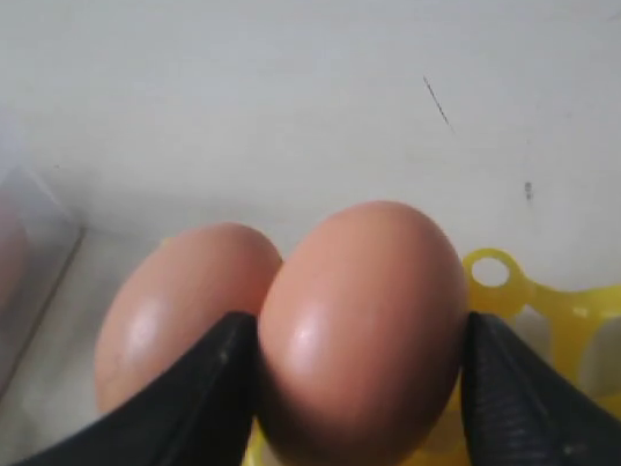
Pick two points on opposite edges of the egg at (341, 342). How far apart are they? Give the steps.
Real span ≈ 3.8 cm
Edge pixels: (260, 342), (461, 344)
Span in the image = √((461 − 260)² + (344 − 342)²) = 201 px
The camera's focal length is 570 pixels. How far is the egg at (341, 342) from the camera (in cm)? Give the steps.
Depth = focal length × real span / span in the image = 570 × 3.8 / 201 = 10.8 cm
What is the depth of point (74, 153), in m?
0.23
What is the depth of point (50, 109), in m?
0.25
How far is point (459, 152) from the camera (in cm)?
22.2
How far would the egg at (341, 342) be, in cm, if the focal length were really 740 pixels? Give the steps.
Depth = focal length × real span / span in the image = 740 × 3.8 / 201 = 14.0 cm
